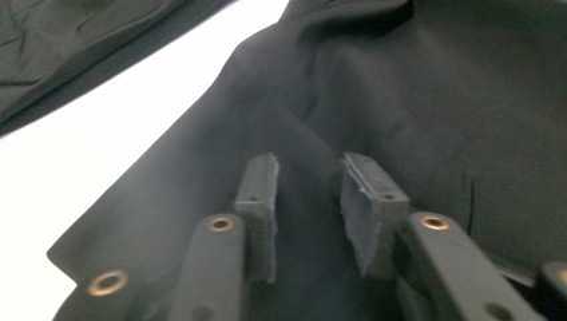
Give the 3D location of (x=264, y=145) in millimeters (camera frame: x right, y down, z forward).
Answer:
(-8, -7, 130)

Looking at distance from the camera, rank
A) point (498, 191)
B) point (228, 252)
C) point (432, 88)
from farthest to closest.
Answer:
point (432, 88) → point (498, 191) → point (228, 252)

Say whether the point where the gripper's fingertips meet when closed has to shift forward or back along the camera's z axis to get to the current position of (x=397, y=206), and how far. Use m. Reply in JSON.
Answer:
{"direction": "back", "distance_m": 0.041}

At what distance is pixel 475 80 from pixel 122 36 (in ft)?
0.589

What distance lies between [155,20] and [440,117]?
156 millimetres

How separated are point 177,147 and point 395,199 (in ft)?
0.316

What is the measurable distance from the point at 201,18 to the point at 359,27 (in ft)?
0.289

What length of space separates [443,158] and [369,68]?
0.054m

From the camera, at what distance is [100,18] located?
6.45 inches

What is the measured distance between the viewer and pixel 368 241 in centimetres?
7.5

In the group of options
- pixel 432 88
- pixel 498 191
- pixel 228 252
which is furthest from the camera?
pixel 432 88

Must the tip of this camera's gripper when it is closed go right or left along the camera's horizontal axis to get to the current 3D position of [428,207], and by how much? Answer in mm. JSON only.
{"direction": "right", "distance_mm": 41}

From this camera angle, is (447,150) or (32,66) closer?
(447,150)

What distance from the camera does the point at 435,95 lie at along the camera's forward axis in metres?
0.128

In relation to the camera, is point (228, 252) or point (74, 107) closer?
point (228, 252)

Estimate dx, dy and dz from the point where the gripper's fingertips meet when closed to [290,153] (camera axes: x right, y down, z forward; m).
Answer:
(-0.006, -0.010, 0.011)

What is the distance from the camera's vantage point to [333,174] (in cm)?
11.2

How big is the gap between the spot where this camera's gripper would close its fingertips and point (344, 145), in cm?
2.3

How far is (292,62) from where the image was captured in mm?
149

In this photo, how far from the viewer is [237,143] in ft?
0.435

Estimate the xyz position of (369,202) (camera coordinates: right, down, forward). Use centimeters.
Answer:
(2.2, 1.1, 7.4)

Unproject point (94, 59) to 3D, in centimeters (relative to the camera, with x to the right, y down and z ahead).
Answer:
(-10.2, -5.5, 15.7)

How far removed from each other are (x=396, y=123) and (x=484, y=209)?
0.044 metres

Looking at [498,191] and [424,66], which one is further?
[424,66]

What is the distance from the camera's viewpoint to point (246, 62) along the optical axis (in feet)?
0.475

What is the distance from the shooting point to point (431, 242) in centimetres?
6.1

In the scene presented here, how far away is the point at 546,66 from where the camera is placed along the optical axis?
125mm
